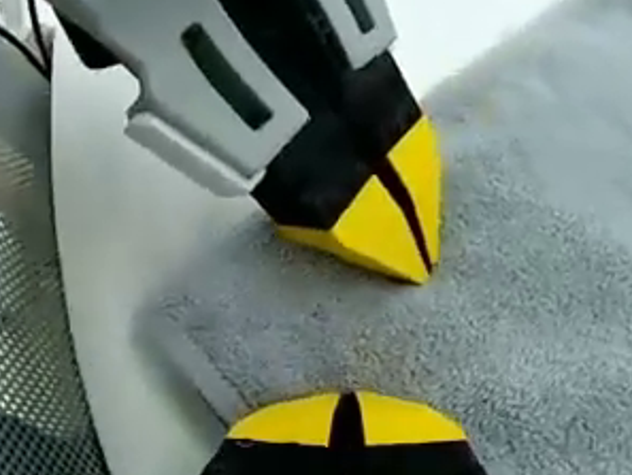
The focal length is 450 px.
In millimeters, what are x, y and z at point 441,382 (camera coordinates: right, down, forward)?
(37, 44, 125)

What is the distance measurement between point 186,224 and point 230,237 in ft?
0.060

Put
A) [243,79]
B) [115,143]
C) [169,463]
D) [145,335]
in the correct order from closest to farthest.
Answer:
1. [243,79]
2. [169,463]
3. [145,335]
4. [115,143]

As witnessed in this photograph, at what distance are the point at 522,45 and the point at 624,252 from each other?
13.0cm

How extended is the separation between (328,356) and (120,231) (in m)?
0.091

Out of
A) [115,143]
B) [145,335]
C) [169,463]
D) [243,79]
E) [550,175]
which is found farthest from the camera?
[115,143]

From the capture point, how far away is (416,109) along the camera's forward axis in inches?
4.92

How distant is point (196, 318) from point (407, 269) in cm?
6.9

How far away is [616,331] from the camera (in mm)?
130

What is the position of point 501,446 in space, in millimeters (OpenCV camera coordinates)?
(54, 64, 116)

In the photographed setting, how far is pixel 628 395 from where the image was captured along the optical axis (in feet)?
0.389

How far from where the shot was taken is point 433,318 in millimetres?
135

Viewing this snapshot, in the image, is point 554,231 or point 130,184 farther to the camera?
point 130,184

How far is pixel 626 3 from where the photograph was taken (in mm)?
236

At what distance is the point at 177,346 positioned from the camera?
0.450 ft

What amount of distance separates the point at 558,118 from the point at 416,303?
0.380 ft

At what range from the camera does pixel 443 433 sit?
87 mm

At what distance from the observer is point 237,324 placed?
14.0 cm

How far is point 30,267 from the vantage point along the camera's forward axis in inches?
5.69

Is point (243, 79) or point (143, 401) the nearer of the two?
point (243, 79)

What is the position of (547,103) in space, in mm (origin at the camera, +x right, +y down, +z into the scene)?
(109, -61, 184)

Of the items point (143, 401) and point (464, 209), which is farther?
point (464, 209)

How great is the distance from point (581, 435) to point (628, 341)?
3.9 centimetres
